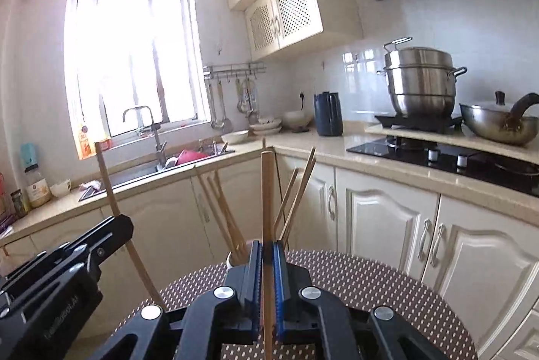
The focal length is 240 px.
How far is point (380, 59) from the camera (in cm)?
104.6
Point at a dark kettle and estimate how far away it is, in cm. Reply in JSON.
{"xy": [327, 111], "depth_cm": 112.4}
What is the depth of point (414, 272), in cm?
61.7
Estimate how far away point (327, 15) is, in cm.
91.6
